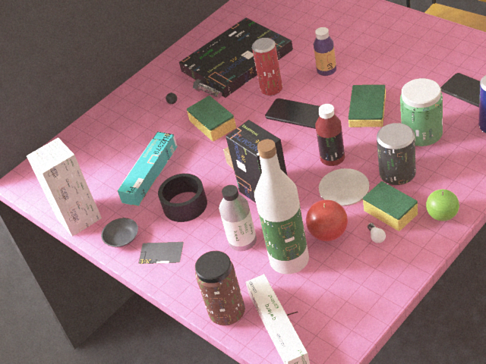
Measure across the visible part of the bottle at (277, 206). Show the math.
Physical size ≈ 7.4 cm
Edges: (258, 210), (299, 202)
Apparent size = √((299 - 258)² + (210 - 202)²) = 42 px
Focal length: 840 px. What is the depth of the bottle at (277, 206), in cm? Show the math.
Depth = focal length · physical size / apparent size = 840 · 7.4 / 42 = 148.0 cm
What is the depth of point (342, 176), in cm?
174.2
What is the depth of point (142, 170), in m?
1.804
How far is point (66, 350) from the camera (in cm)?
236.6
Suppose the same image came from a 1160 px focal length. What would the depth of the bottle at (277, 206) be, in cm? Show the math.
Depth = focal length · physical size / apparent size = 1160 · 7.4 / 42 = 204.4 cm
